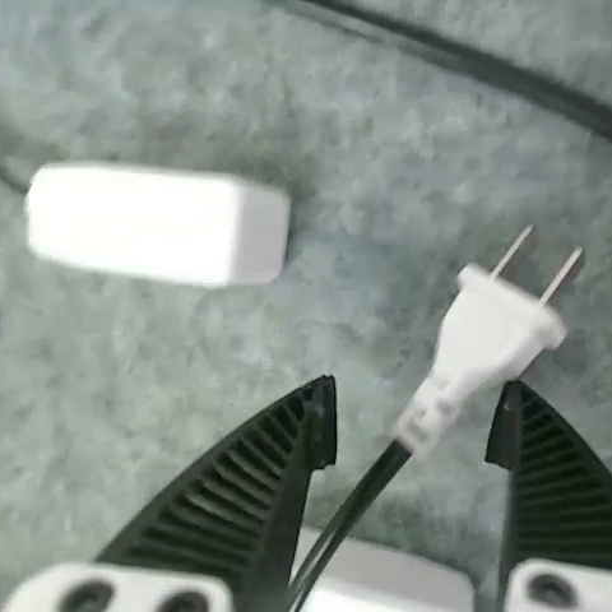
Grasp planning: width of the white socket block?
~2.2 cm.
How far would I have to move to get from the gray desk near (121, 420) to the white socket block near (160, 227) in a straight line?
~6.3 cm.
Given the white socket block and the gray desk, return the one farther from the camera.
The gray desk.
